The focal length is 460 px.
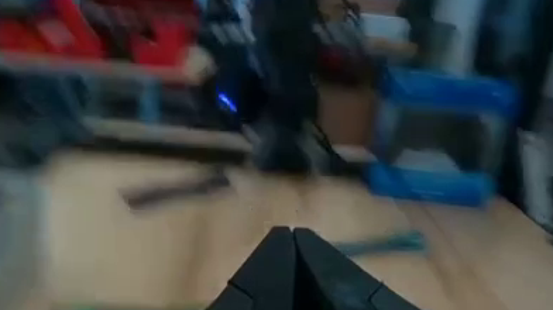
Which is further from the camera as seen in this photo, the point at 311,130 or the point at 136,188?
the point at 311,130

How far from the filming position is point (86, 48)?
239.0cm

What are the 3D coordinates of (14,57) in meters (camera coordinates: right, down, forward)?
(-1.403, -0.526, 2.396)

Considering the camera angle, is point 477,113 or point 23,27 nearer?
point 477,113

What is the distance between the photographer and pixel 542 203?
0.701m

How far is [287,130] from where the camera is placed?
0.743 metres

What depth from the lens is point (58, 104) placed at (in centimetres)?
369.2

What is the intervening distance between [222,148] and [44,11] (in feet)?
7.156

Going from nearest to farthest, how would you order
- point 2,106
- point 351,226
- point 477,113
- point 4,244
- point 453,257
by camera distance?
point 4,244
point 453,257
point 351,226
point 477,113
point 2,106

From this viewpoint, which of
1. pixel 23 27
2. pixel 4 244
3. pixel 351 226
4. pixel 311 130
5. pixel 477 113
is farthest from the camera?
pixel 23 27

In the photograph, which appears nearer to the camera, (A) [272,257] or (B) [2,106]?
(A) [272,257]

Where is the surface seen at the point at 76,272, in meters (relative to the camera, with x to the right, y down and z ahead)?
(-0.191, 0.113, 0.423)

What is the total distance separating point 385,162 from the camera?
72.1 cm

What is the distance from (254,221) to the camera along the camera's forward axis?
0.576 m

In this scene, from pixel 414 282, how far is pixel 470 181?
28.5 cm

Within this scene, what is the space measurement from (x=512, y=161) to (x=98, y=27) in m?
2.294

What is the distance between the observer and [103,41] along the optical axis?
95.75 inches

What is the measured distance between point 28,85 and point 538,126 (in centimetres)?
384.5

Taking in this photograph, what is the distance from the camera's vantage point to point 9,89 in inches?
152.39

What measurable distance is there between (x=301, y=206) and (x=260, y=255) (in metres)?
0.554

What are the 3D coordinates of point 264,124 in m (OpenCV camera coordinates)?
(-0.021, -0.049, 0.755)

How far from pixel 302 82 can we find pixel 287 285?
2.100ft

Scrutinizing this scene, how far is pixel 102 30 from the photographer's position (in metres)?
2.459
